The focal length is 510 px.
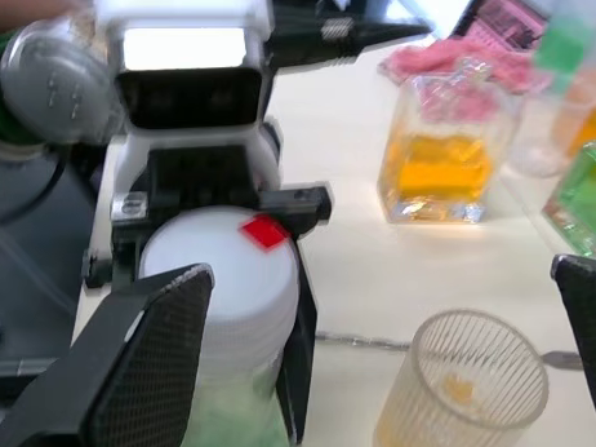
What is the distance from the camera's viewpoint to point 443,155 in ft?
1.369

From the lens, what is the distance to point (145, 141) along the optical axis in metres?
0.168

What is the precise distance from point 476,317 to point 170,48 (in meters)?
0.200

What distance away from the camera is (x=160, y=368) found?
77 mm

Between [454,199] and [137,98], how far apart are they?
1.160ft

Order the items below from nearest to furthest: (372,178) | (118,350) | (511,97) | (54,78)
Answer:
(118,350) < (54,78) < (511,97) < (372,178)

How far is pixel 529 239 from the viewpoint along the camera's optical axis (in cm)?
46.0

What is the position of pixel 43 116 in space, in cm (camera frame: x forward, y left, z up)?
(27.2, 13.2, 5.5)

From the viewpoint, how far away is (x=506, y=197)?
1.662 feet

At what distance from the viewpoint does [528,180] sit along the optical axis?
1.744 feet

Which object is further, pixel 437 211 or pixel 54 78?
pixel 437 211

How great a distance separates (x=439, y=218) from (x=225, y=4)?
1.172 ft

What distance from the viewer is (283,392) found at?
0.148 meters

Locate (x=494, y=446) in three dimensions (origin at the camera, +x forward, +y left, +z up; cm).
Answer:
(22.7, -9.2, -10.5)

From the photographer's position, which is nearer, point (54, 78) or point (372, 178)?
point (54, 78)

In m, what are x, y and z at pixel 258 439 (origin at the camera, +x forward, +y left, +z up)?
(0.164, 0.013, -0.071)

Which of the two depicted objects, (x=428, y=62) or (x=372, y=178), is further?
(x=428, y=62)

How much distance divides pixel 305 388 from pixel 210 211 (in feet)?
0.195

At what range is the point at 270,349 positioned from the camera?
0.127 metres

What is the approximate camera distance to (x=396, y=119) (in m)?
0.432

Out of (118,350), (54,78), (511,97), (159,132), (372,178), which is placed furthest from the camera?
(372,178)

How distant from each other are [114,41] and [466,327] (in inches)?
8.35

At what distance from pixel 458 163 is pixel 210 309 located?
1.144ft
